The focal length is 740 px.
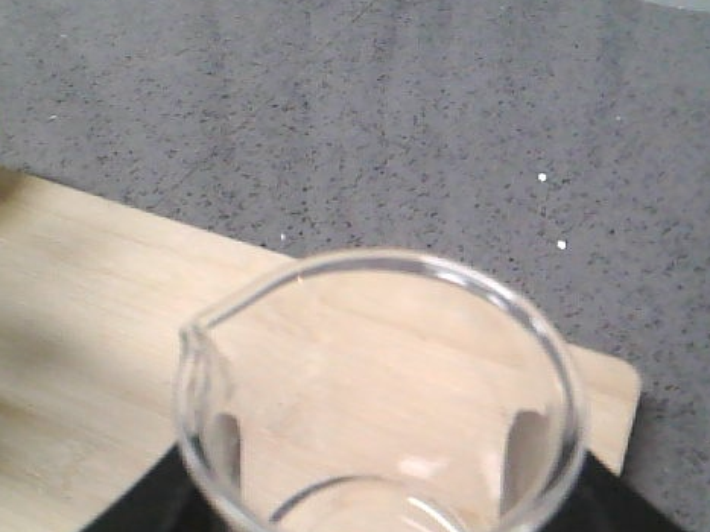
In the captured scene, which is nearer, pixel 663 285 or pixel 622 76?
pixel 663 285

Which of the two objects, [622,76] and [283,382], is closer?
[283,382]

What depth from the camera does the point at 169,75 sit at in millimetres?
430

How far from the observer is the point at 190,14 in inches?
19.21

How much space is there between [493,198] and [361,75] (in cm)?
13.0

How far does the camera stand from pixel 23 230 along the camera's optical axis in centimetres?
30.4

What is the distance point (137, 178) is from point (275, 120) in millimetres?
78

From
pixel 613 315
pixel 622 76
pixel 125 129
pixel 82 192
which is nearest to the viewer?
pixel 613 315

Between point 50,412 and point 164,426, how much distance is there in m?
0.037

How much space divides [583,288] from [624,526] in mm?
221

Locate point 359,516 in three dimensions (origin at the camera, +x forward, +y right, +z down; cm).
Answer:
(12.2, 0.1, 4.1)

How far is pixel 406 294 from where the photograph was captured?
0.100 m

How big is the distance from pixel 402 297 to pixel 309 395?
2.4cm

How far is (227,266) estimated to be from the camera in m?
0.283

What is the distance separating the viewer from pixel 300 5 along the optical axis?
1.620ft

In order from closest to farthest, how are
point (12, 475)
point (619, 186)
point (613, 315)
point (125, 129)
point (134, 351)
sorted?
point (12, 475) < point (134, 351) < point (613, 315) < point (619, 186) < point (125, 129)

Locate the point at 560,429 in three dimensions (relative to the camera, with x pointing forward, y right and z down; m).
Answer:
(0.093, 0.026, 0.020)

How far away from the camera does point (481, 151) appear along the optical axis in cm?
36.6

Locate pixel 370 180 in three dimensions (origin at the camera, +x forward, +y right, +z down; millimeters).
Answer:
(351, 7, -41)

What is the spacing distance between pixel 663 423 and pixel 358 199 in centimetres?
16.2

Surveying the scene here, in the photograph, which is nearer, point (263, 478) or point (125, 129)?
point (263, 478)

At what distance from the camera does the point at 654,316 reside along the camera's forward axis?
28.1cm

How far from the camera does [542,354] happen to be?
0.091 m
